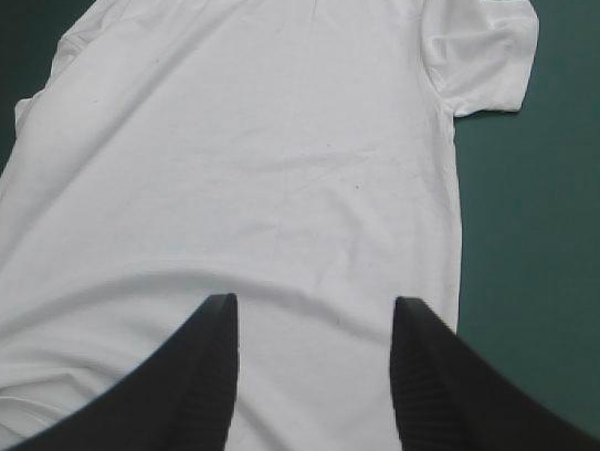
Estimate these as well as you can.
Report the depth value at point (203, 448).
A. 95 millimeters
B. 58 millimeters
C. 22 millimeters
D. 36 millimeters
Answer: A
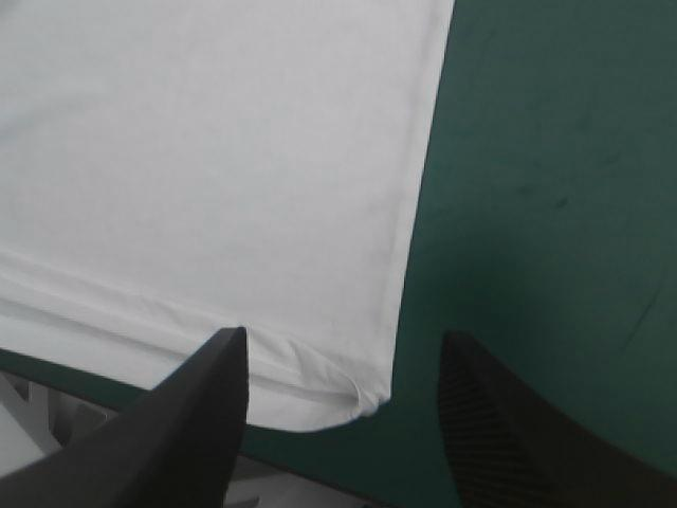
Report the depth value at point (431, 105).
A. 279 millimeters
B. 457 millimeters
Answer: A
